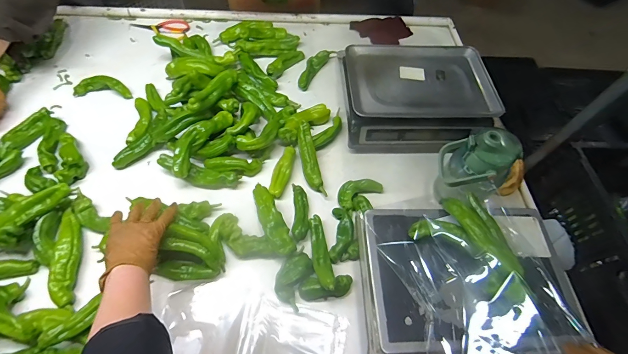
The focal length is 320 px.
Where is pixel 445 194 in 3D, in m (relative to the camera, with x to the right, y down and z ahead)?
(0.280, 0.038, 0.679)

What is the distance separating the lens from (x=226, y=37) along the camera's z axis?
93.2cm

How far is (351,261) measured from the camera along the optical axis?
0.627 metres

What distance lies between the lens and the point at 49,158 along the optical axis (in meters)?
0.684

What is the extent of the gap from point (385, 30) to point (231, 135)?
596 mm

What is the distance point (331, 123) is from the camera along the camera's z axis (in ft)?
2.640

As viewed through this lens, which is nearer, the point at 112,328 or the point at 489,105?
the point at 112,328

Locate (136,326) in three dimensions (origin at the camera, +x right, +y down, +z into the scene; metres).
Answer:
(-0.179, 0.150, 0.320)

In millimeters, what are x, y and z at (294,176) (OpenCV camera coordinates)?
(-44, -1, 724)

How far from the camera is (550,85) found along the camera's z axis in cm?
110.9

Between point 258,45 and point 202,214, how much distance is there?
1.665 feet

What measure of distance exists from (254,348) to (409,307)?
26.8cm

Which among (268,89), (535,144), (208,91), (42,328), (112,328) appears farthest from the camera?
(535,144)

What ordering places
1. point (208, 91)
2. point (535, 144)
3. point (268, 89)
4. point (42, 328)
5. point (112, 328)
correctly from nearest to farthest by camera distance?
point (112, 328)
point (42, 328)
point (208, 91)
point (268, 89)
point (535, 144)

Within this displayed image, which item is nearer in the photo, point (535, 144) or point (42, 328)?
point (42, 328)

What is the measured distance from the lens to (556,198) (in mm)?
685

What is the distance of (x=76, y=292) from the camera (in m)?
0.572

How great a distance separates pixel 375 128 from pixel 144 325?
1.829 feet

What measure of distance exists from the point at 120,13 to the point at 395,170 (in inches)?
37.20

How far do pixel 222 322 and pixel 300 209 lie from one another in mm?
250

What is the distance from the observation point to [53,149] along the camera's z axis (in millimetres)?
696

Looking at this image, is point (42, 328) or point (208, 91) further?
point (208, 91)

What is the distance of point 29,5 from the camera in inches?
28.76
